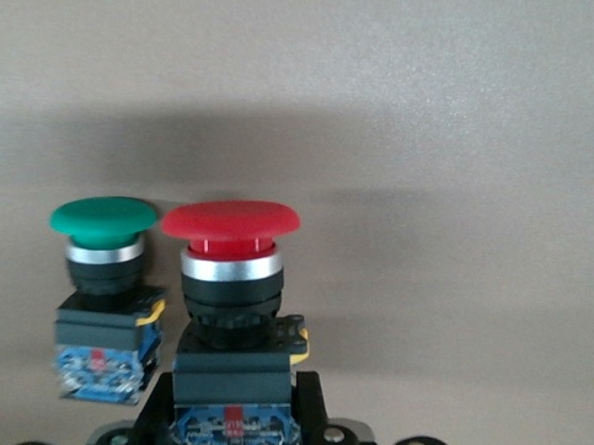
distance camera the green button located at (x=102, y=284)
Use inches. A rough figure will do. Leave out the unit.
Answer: 7
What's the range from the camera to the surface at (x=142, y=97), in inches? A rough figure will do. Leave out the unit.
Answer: 7
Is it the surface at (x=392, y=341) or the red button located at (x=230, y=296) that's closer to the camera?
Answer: red button located at (x=230, y=296)
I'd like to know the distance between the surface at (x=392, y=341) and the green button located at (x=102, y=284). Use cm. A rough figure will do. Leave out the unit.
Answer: 12
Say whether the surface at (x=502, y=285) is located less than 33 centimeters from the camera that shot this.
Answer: yes
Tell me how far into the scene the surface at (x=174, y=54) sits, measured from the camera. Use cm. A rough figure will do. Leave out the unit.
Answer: 18
